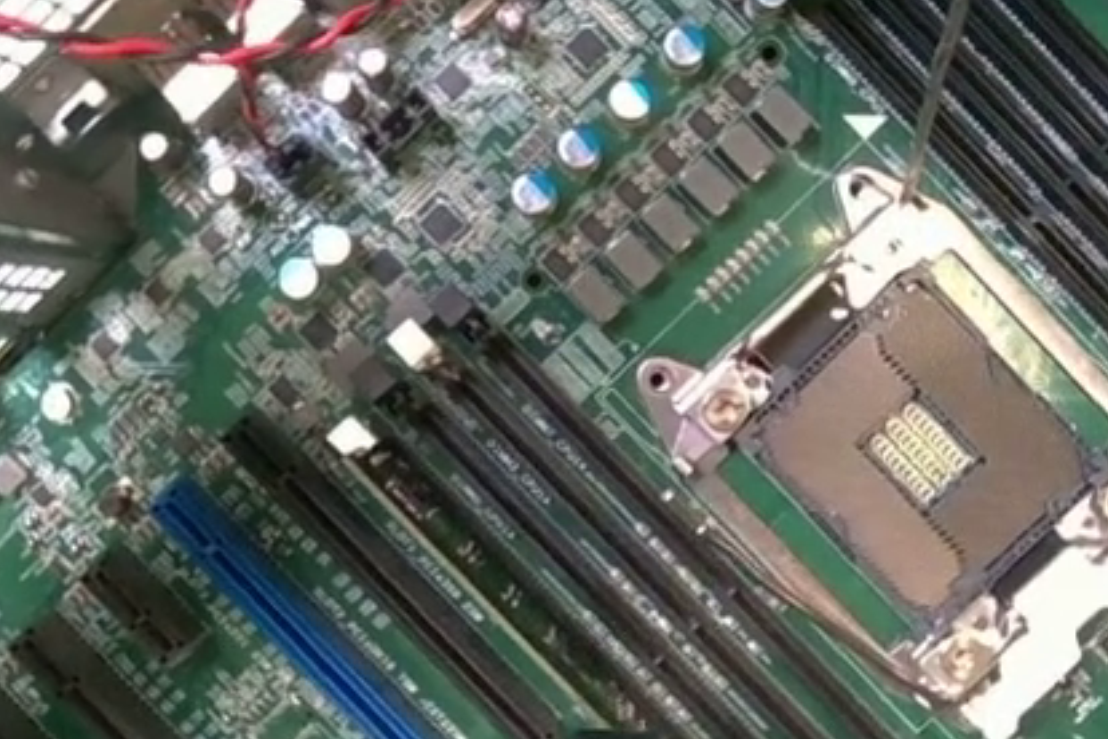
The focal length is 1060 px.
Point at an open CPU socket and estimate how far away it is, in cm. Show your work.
Pixel: (916, 448)
Endpoints: (780, 592), (1066, 325)
Size in the image = √((1066 − 780)² + (592 − 325)²) = 391 px
Physical size ≈ 8.0 cm
Distance = focal length × physical size / size in the image = 1060 × 8.0 / 391 = 21.7 cm
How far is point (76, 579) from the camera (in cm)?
22.2
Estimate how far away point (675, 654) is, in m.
0.218
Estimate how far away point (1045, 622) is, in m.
0.210
